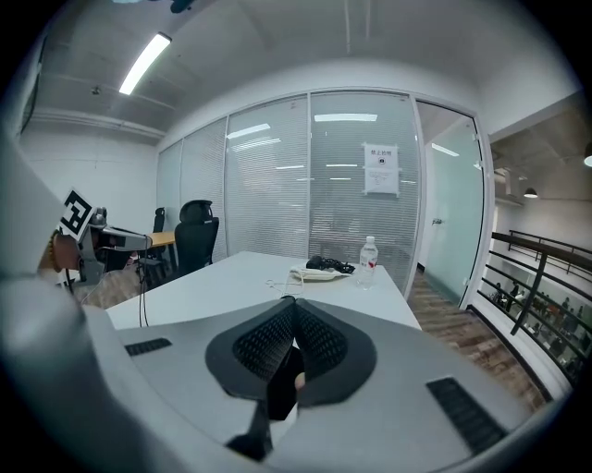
Question: Say which is nearer to the lens: the surface at (259, 232) or the surface at (329, 158).
A. the surface at (329, 158)
B. the surface at (259, 232)
Answer: A. the surface at (329, 158)

Question: i need the depth for the surface at (340, 207)
A. 4.1 ft
B. 2.5 ft
C. 0.9 ft
D. 1.5 ft
Answer: A. 4.1 ft

Question: The surface at (258, 259) — depth?
A. 2.9 ft
B. 10.7 ft
C. 5.6 ft
D. 20.5 ft
Answer: A. 2.9 ft

Question: What is the depth value of the surface at (354, 201)?
A. 4.0 ft
B. 8.4 ft
C. 0.9 ft
D. 1.9 ft
Answer: A. 4.0 ft

